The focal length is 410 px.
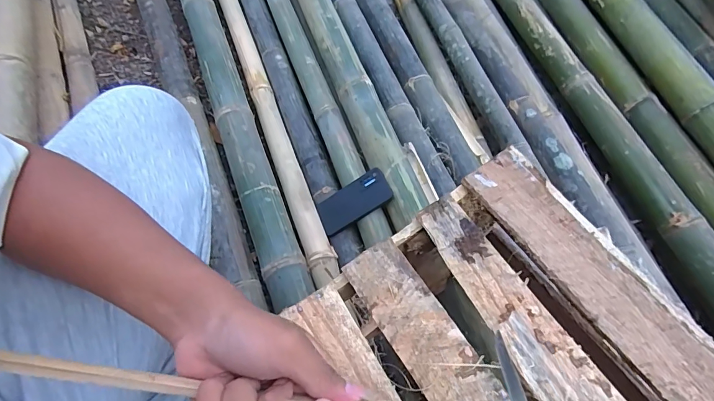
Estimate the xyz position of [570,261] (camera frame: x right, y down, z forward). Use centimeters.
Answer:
(19.1, 5.4, 36.3)

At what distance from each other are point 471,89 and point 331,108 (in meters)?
0.390

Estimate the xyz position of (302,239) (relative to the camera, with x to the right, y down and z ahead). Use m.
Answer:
(-0.106, 0.077, 0.796)

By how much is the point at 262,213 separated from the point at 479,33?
77.0 centimetres

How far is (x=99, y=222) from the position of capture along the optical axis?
1.078ft

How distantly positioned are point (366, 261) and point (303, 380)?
15.3 centimetres

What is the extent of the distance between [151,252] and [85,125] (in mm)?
219

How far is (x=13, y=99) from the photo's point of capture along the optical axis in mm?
760

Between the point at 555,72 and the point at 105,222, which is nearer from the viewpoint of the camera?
the point at 105,222

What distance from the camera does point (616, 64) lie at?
1.096m

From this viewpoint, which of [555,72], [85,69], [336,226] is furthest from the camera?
[555,72]

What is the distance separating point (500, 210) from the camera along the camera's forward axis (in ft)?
1.284

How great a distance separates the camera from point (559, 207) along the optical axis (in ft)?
1.269

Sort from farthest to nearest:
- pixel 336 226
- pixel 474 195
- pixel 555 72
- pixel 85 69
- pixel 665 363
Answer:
pixel 555 72
pixel 85 69
pixel 336 226
pixel 474 195
pixel 665 363

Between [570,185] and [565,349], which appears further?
[570,185]

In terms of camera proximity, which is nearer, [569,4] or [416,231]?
[416,231]

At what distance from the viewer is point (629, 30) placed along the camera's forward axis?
106.4 centimetres

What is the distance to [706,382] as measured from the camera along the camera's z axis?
310mm

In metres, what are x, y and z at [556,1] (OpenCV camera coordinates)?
(0.608, -0.606, 1.238)

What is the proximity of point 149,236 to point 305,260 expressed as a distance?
46.7 cm

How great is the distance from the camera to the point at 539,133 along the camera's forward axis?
3.166 ft

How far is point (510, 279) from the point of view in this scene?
1.186 ft

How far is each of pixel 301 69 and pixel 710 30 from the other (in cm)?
114.5
